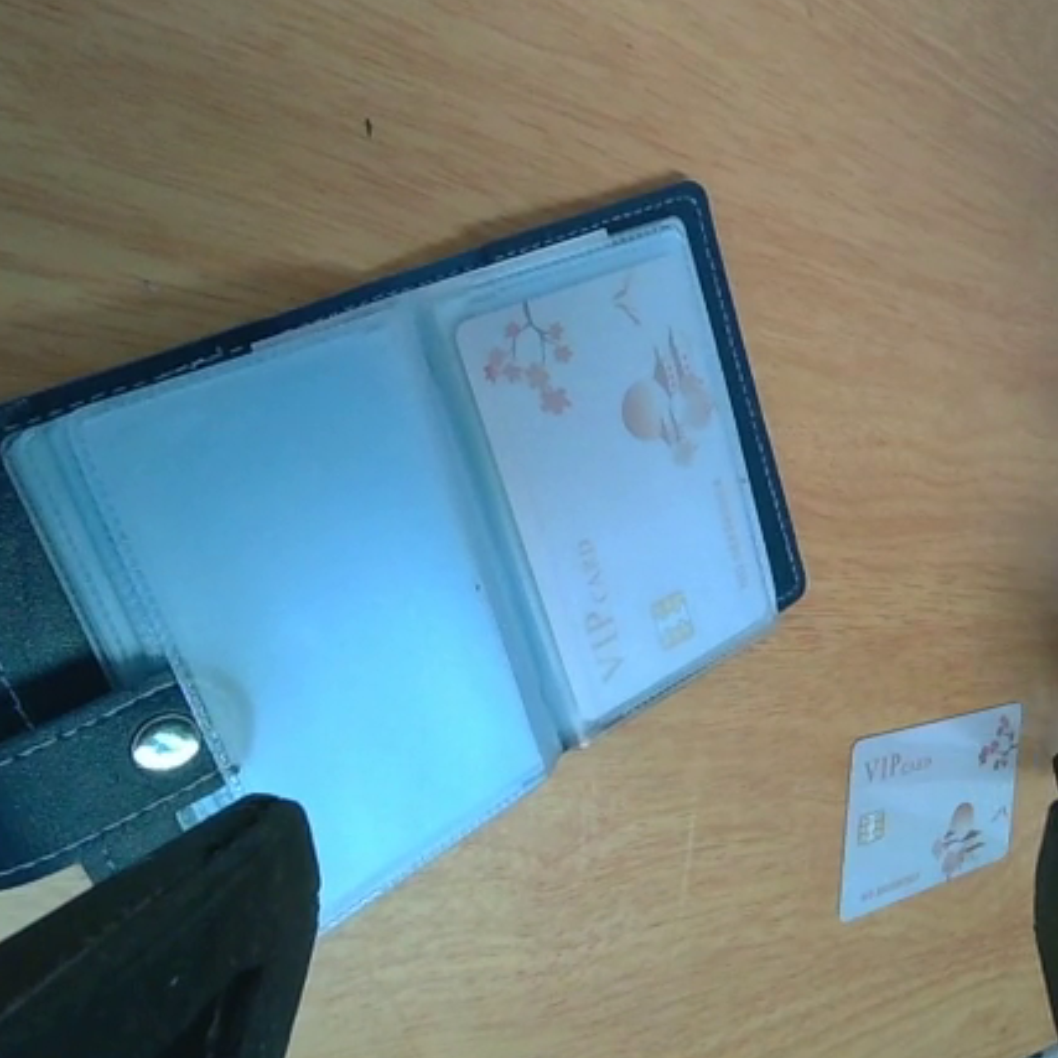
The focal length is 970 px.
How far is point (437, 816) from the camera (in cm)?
17.7
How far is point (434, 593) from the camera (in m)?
0.172
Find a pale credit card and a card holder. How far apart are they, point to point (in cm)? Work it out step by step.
Pale credit card: at (595, 380), depth: about 19.4 cm
Card holder: at (410, 529), depth: about 16.8 cm
Offset across the image: about 4.2 cm
Depth offset = 19.4 - 16.8 = 2.6 cm
Distance = sqrt(offset across the image^2 + depth offset^2) = sqrt(4.2^2 + 2.6^2) = 4.9 cm
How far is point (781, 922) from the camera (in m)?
0.260
